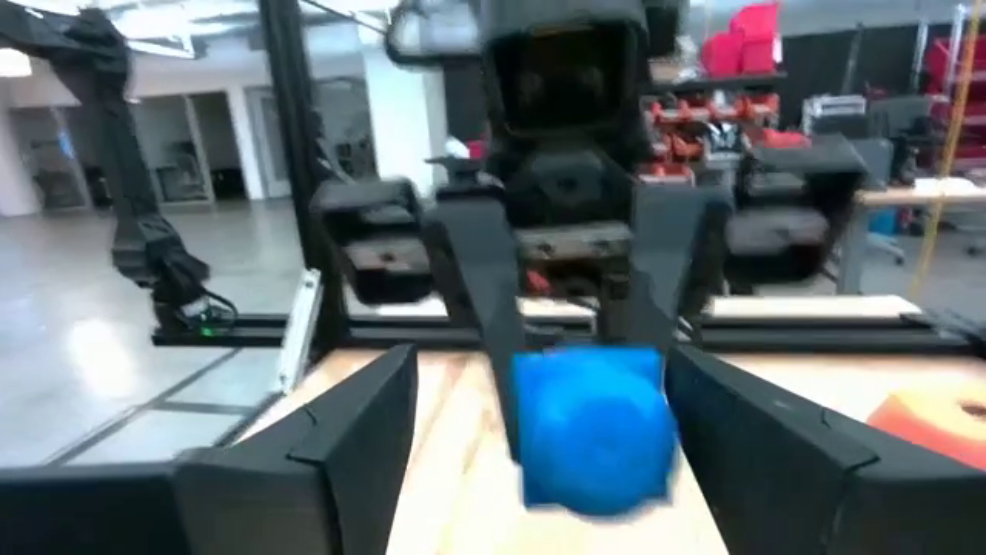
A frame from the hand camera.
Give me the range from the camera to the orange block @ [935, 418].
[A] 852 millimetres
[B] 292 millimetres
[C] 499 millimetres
B
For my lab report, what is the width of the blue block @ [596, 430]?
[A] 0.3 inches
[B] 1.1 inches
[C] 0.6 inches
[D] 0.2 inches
B
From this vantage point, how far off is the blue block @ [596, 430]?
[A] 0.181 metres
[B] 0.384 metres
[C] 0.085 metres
C
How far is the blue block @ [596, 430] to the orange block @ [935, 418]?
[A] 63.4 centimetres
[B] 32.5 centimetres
B
